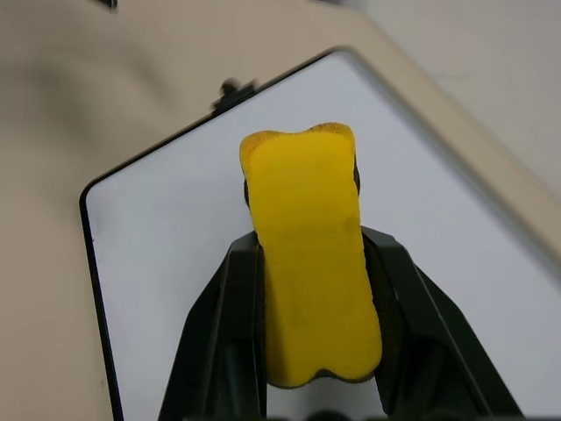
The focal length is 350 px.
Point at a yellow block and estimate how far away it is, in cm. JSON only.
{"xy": [322, 328], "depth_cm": 7.4}
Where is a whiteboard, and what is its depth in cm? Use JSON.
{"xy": [435, 214], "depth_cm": 16.3}
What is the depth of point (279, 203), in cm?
8.5
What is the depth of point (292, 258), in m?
0.080
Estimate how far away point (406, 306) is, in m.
0.065
